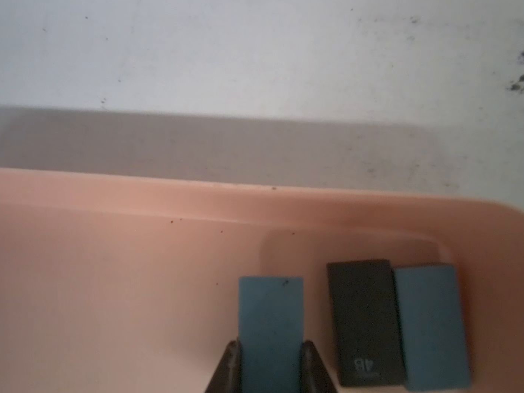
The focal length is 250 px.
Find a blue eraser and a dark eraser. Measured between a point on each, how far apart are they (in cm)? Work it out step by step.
Blue eraser: at (271, 324), depth ≈ 9.1 cm
Dark eraser: at (370, 361), depth ≈ 9.8 cm
Offset across the image ≈ 4.2 cm
Depth offset = 9.8 - 9.1 = 0.7 cm
Total distance = √(offset across the image² + depth offset²) = √(4.2² + 0.7²) = 4.3 cm
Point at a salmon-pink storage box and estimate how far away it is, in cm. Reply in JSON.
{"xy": [77, 275], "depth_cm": 12.3}
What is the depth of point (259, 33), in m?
0.128
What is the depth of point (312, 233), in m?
0.114
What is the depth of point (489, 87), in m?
0.116
